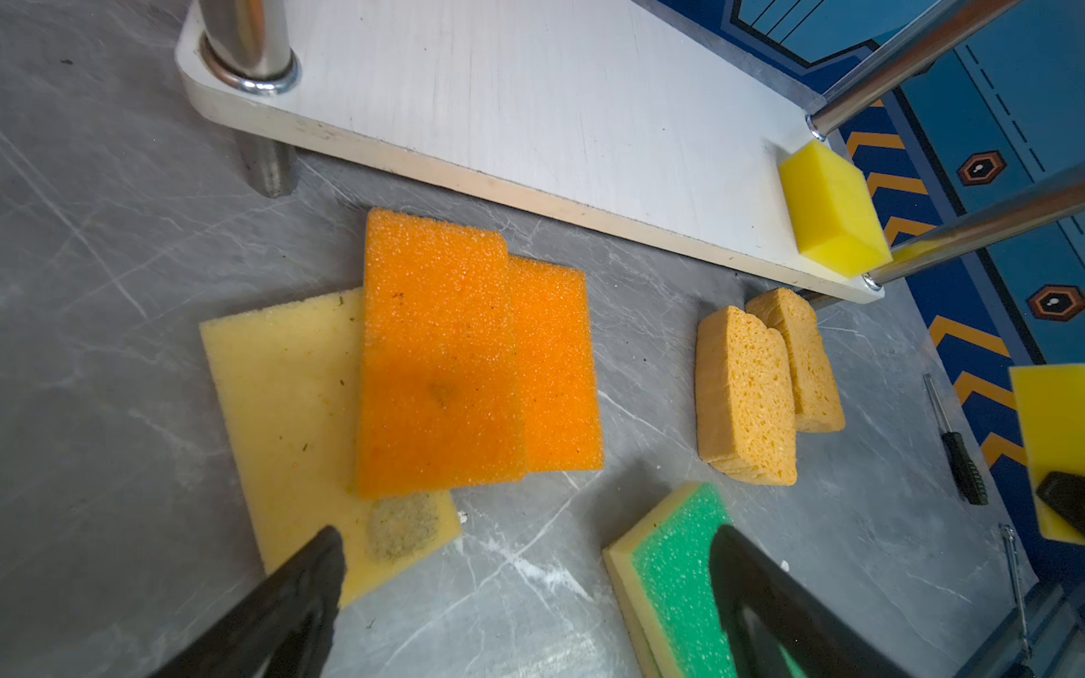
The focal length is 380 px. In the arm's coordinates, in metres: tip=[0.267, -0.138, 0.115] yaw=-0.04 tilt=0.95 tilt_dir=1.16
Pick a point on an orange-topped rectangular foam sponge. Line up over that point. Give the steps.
Orange-topped rectangular foam sponge: at (442, 413)
Where the gripper would land: (437, 532)
Error right in the picture ≈ -0.007 m
Error up in the picture ≈ 0.043 m
Picture right, in the arm's axes = (cos(yaw), sin(yaw)) = (cos(-0.04), sin(-0.04)) = (0.999, -0.040)
Picture up, in the arm's axes = (-sin(yaw), cos(yaw)) = (0.040, 0.999)
Move = error right × picture right + error up × picture up = -0.007 × (0.999, -0.040) + 0.043 × (0.040, 0.999) = (-0.005, 0.043) m
Goal = tip + move = (0.267, -0.138) + (-0.005, 0.043) = (0.262, -0.095) m
Distance to move = √((-0.005)² + 0.043²) = 0.043 m
Lined up before moving (within 0.02 m)? 0.043 ≥ 0.02, so no
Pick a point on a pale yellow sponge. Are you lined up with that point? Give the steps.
Pale yellow sponge: at (830, 205)
Where the gripper would land: (437, 532)
Error right in the picture ≈ 0.258 m
Error up in the picture ≈ 0.199 m
Picture right, in the arm's axes = (cos(yaw), sin(yaw)) = (cos(-0.04), sin(-0.04)) = (0.999, -0.040)
Picture up, in the arm's axes = (-sin(yaw), cos(yaw)) = (0.040, 0.999)
Move = error right × picture right + error up × picture up = 0.258 × (0.999, -0.040) + 0.199 × (0.040, 0.999) = (0.266, 0.188) m
Goal = tip + move = (0.267, -0.138) + (0.266, 0.188) = (0.533, 0.050) m
Distance to move = √(0.266² + 0.188²) = 0.326 m
Lined up (within 0.02 m)? 0.326 ≥ 0.02, so no
